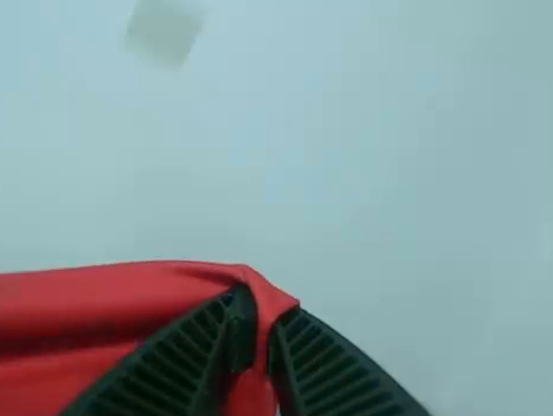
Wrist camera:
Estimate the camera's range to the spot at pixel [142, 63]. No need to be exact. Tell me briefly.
Close to 51 centimetres.
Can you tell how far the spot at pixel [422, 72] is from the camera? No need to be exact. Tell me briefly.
Estimated at 57 centimetres.
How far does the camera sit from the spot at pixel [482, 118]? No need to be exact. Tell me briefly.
About 60 centimetres from the camera.
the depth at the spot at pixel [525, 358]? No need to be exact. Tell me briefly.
Somewhere near 66 centimetres.
